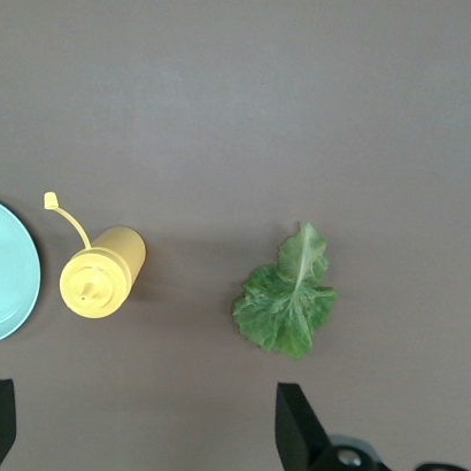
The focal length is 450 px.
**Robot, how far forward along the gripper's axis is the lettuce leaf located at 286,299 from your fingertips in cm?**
About 37.5 centimeters.

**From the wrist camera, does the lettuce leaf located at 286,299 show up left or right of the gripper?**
Right.

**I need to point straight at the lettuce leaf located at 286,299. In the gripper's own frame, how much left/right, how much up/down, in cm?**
Right 14.5 centimeters, then down 6.7 centimeters.

